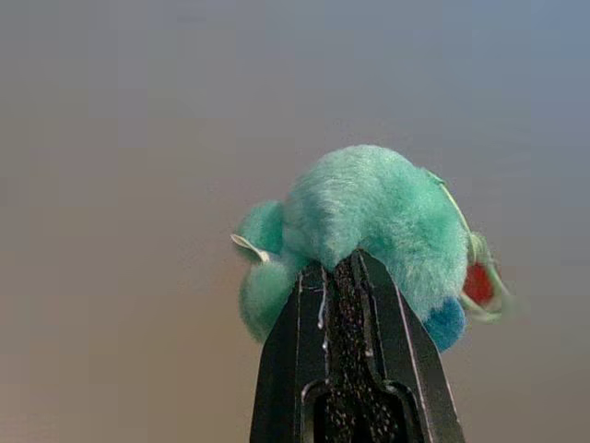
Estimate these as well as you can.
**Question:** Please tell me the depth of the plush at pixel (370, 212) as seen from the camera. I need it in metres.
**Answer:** ~0.107 metres

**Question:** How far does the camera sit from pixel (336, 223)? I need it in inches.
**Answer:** ~4.0 inches

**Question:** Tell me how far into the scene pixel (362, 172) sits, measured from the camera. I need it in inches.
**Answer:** ~4.4 inches

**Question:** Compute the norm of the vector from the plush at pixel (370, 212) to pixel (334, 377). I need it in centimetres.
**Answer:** ~5.1 centimetres

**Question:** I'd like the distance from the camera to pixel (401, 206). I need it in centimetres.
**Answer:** ~11.1 centimetres

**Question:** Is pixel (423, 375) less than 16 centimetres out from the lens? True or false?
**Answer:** true

